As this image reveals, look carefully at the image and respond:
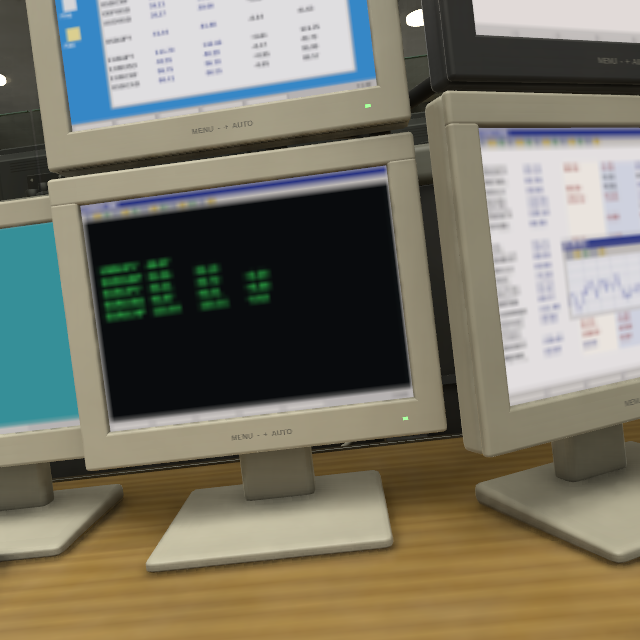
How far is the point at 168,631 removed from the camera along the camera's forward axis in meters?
0.437

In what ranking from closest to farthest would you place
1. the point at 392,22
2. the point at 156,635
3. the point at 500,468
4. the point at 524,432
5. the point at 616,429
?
1. the point at 156,635
2. the point at 524,432
3. the point at 392,22
4. the point at 616,429
5. the point at 500,468

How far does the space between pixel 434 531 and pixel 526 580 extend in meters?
0.121

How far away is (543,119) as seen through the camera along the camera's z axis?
497mm

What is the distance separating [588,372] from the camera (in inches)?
20.46

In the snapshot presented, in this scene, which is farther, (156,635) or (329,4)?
(329,4)

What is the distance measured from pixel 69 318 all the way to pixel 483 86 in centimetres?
44.3

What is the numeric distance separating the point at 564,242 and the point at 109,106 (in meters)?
0.455

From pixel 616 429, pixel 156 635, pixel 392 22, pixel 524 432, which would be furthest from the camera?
pixel 616 429

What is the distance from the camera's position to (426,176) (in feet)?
3.314

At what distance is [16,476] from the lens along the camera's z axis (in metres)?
0.727

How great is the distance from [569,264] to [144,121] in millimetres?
423

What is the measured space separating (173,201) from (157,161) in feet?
0.165

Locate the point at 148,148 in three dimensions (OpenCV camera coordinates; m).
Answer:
(-0.169, -0.169, 0.581)

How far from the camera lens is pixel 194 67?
1.908ft

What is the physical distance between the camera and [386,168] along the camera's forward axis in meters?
0.577

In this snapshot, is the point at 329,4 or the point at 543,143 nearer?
the point at 543,143

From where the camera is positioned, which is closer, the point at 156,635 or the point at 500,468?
the point at 156,635

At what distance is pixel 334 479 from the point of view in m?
0.684

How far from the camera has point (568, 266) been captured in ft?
1.684

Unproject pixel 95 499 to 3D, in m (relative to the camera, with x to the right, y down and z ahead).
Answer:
(-0.278, 0.222, 0.729)

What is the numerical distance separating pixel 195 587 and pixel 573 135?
0.511m

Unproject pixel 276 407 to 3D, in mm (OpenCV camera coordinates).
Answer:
(-44, 88, 589)
